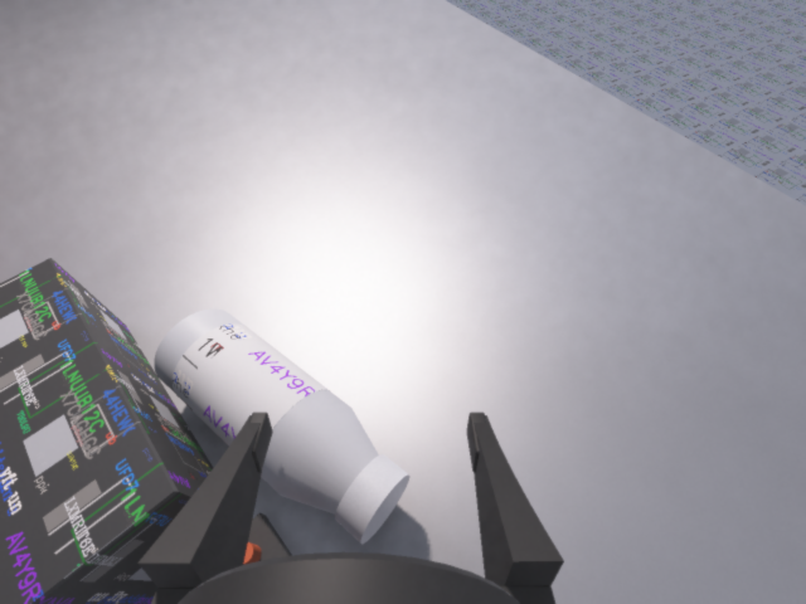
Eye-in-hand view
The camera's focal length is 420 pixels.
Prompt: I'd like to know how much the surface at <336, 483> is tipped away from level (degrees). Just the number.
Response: 31

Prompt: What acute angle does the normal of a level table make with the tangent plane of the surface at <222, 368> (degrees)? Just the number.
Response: 86

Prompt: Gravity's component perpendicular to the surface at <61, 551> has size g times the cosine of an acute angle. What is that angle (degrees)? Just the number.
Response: 0

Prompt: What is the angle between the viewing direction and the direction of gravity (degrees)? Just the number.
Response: 36

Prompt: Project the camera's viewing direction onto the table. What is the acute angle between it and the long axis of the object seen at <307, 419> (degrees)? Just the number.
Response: 48

